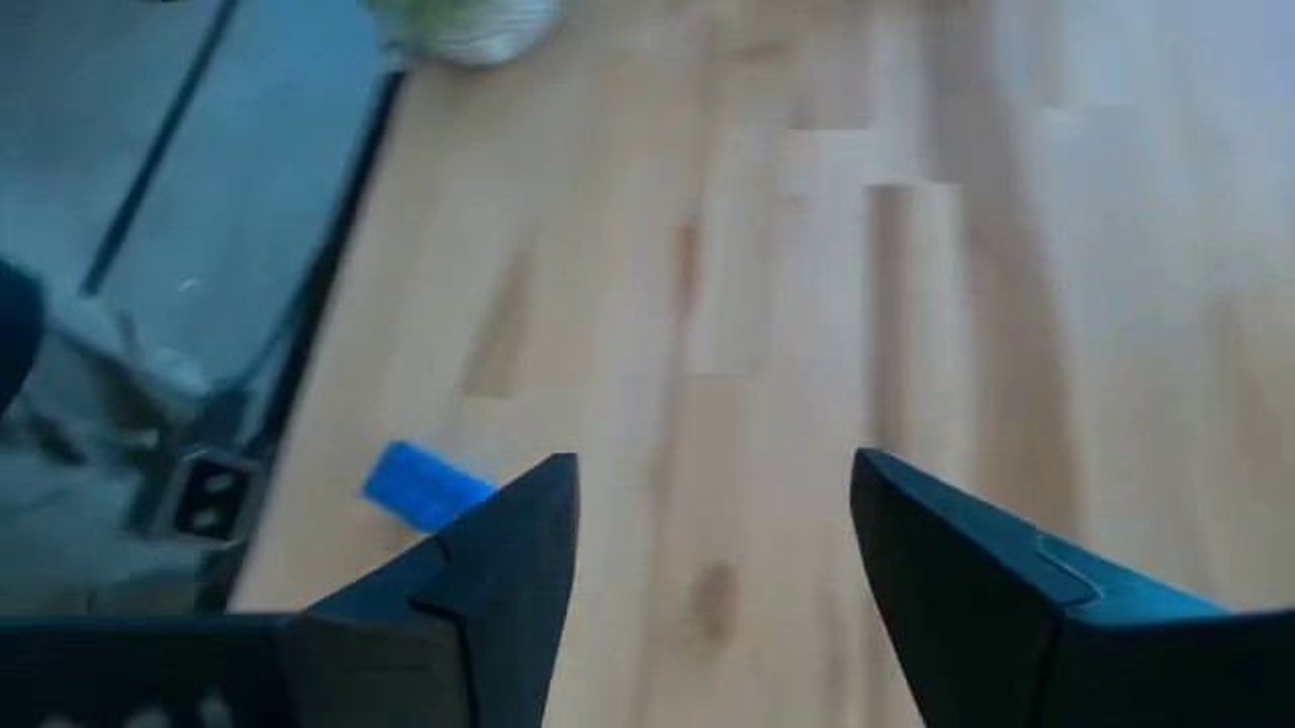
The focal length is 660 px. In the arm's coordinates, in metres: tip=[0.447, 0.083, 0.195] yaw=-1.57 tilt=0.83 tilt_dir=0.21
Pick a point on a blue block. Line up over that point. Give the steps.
Blue block: pixel (427, 484)
Where the gripper would land: (786, 602)
Offset right in the picture: about -0.166 m
Offset up in the picture: about 0.054 m
Picture right, in the arm's axes = (cos(yaw), sin(yaw)) = (cos(-1.57), sin(-1.57)) = (0.001, -1.000)
Picture up, in the arm's axes = (-sin(yaw), cos(yaw)) = (1.000, 0.001)
Move = offset right * picture right + offset up * picture up = -0.166 * (0.001, -1.000) + 0.054 * (1.000, 0.001) = (0.054, 0.166) m
New position = tip + move = (0.447, 0.083) + (0.054, 0.166) = (0.501, 0.249) m
Length of the move = sqrt(0.054^2 + 0.166^2) = 0.175 m
Lined up before moving (within 0.02 m)? 0.175 >= 0.02, so no
